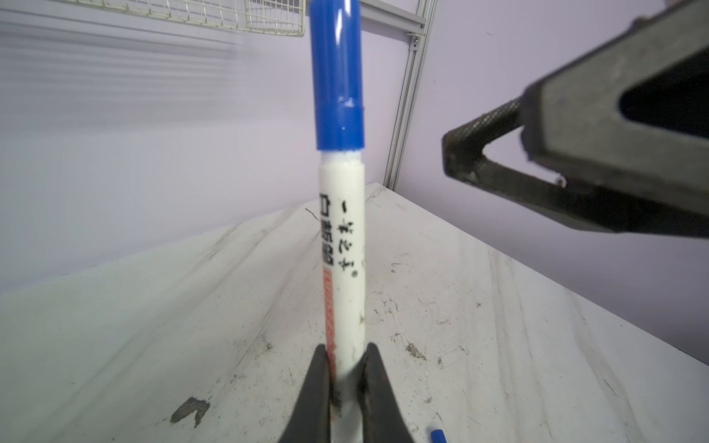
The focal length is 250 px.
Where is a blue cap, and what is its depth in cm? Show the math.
Pixel: (336, 39)
Edges: (313, 75), (361, 73)
Size in the image = sqrt((361 - 313)^2 + (75 - 73)^2) = 48 px
Physical size: about 1.2 cm
Depth = focal length * physical size / size in the image = 250 * 1.2 / 48 = 6.2 cm
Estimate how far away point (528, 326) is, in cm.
38.8
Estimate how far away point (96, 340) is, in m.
0.286
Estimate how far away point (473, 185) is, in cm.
9.6
